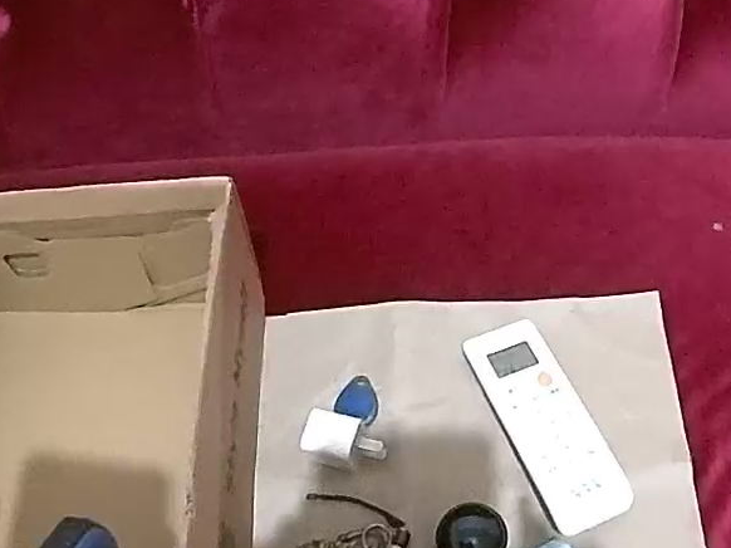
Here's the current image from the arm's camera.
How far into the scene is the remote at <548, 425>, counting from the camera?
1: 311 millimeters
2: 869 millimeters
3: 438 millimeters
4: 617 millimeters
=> 3
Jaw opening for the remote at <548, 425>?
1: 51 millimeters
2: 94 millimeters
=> 1
